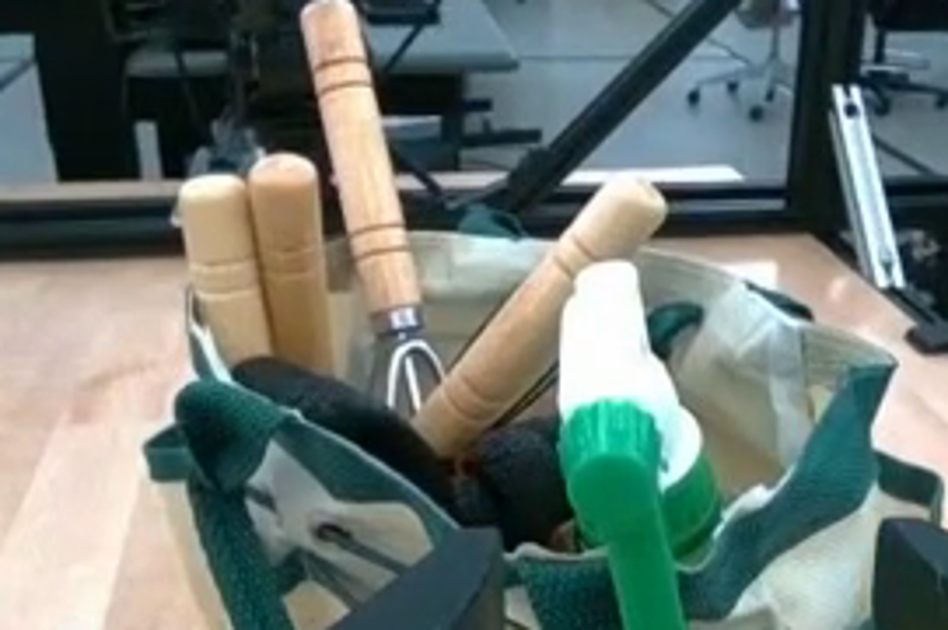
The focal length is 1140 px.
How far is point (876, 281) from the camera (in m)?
0.737
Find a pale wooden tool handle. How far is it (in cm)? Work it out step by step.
Position in the image: (211, 197)
Opposite edges: (208, 176), (238, 362)
Apparent size = √((238 - 208)² + (362 - 176)²) = 188 px
Real size ≈ 4.8 cm
Distance from the camera = focal length × real size / apparent size = 1140 × 4.8 / 188 = 29.1 cm
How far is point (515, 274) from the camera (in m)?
0.343
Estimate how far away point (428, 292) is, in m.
0.345
